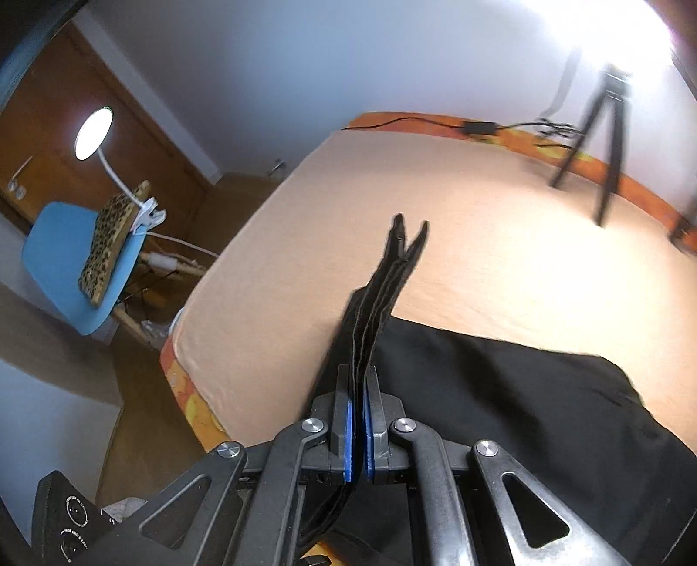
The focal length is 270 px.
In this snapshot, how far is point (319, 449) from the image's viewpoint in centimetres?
7.0

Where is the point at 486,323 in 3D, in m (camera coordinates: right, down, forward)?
(0.112, 0.022, 0.210)

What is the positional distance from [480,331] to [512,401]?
0.07 meters

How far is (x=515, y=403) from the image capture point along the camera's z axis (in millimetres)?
155

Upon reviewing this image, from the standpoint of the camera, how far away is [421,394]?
184 millimetres

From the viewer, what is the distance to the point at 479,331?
0.21 meters

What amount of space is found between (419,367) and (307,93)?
624mm

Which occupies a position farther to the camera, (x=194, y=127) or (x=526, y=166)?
(x=194, y=127)

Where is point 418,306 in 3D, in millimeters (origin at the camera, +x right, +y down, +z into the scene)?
(58, 8, 240)

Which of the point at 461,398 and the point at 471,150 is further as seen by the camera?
the point at 471,150

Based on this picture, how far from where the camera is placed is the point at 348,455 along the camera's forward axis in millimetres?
67

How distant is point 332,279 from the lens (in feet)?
0.94

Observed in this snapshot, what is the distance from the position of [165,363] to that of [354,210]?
1.216 feet

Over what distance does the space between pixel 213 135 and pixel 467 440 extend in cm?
122.2

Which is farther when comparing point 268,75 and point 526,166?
point 268,75

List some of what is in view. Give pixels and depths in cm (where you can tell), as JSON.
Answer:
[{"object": "tripod", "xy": [616, 145]}, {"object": "bed", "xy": [458, 227], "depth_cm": 26.1}]

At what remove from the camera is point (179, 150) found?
0.90 metres

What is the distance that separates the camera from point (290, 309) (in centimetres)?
29.4
